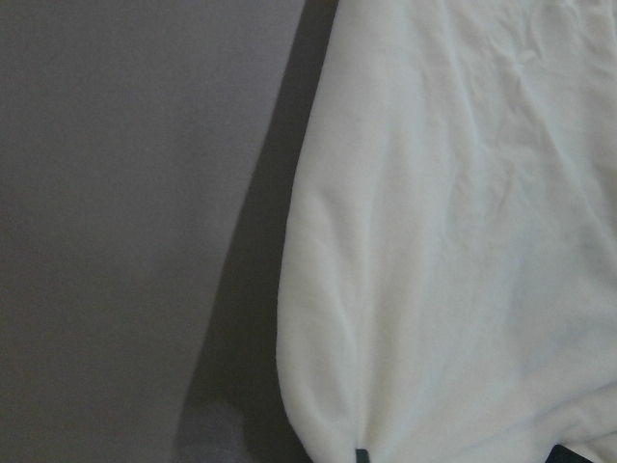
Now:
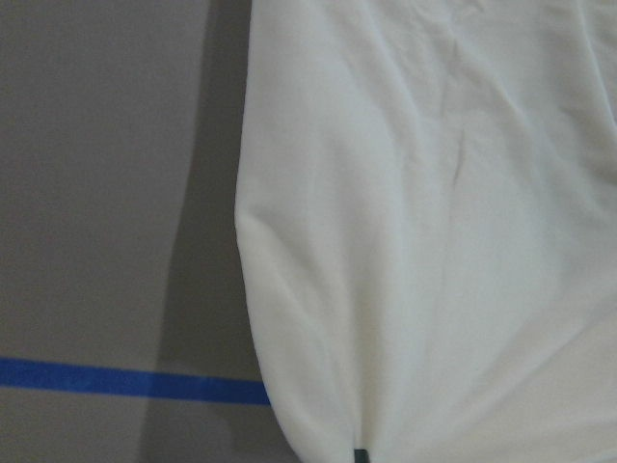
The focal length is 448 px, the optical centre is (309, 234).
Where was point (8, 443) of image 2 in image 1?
out of view
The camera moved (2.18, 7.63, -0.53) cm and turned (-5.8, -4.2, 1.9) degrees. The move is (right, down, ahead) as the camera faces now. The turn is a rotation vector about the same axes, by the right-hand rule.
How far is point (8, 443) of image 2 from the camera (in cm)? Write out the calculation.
In image 1: out of view, so can't triangulate
Depth by eye ~ 15.9 cm
